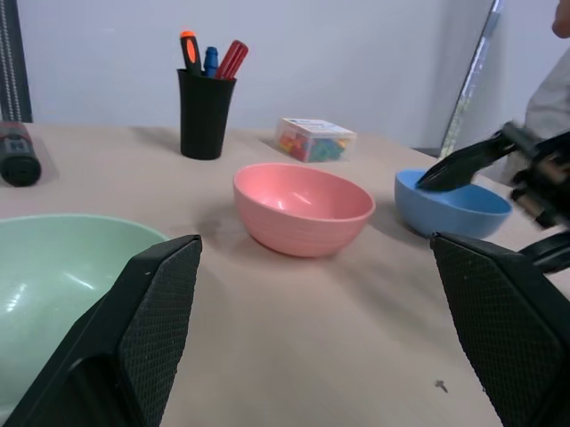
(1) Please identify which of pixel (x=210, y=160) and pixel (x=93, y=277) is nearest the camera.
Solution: pixel (x=93, y=277)
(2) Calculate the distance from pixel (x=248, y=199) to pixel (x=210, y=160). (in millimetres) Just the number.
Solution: 280
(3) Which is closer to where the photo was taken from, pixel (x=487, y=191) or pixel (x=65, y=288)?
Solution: pixel (x=65, y=288)
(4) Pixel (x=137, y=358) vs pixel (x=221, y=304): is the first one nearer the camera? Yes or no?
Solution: yes
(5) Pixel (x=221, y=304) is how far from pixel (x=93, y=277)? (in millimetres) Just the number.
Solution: 86
